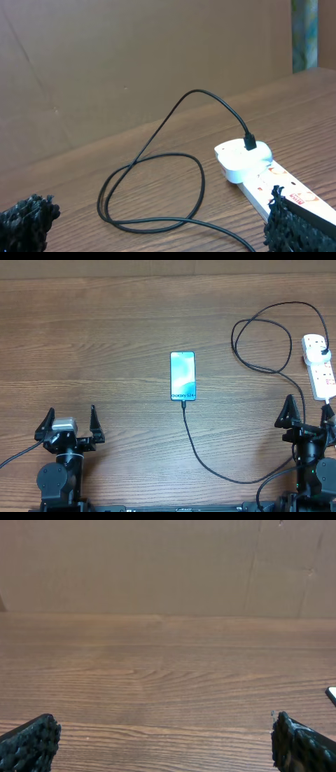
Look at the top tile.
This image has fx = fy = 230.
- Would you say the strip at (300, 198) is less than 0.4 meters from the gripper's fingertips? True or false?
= true
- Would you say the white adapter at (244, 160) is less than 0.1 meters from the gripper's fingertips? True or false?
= false
